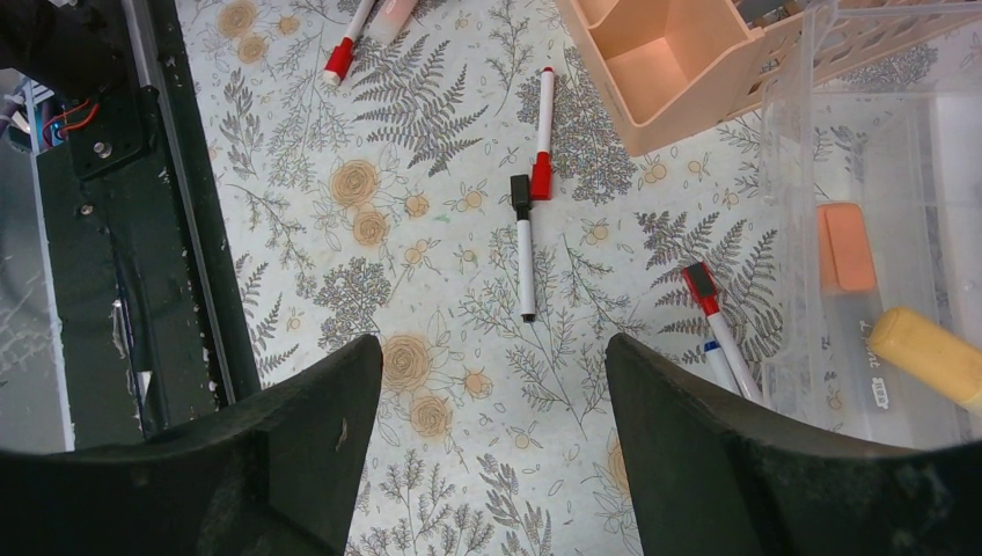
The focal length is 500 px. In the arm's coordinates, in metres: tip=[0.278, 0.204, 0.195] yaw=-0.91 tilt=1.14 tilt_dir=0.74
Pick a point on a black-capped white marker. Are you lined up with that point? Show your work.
Black-capped white marker: pixel (520, 180)
Spot straight below the gripper: (548, 384)
Gap right in the picture ~ -0.014 m
Gap up in the picture ~ 0.141 m
Picture right, in the arm's axes = (cos(yaw), sin(yaw)) = (cos(-0.91), sin(-0.91)) = (0.614, -0.790)
Picture up, in the arm's axes = (-sin(yaw), cos(yaw)) = (0.790, 0.614)
Move = gap right * picture right + gap up * picture up = -0.014 * (0.614, -0.790) + 0.141 * (0.790, 0.614) = (0.103, 0.098) m
Goal = tip + move = (0.278, 0.204) + (0.103, 0.098) = (0.381, 0.302) m
Distance to move = sqrt(0.103**2 + 0.098**2) = 0.142 m
Lined up (within 0.02 m)? 0.142 >= 0.02, so no
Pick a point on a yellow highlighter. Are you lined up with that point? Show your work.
Yellow highlighter: pixel (911, 342)
Spot straight below the gripper: (548, 384)
Gap right in the picture ~ 0.159 m
Gap up in the picture ~ 0.008 m
Picture right, in the arm's axes = (cos(yaw), sin(yaw)) = (cos(-0.91), sin(-0.91)) = (0.614, -0.790)
Picture up, in the arm's axes = (-sin(yaw), cos(yaw)) = (0.790, 0.614)
Move = gap right * picture right + gap up * picture up = 0.159 * (0.614, -0.790) + 0.008 * (0.790, 0.614) = (0.104, -0.121) m
Goal = tip + move = (0.278, 0.204) + (0.104, -0.121) = (0.382, 0.083) m
Distance to move = sqrt(0.104**2 + (-0.121)**2) = 0.160 m
Lined up (within 0.02 m)? 0.160 >= 0.02, so no
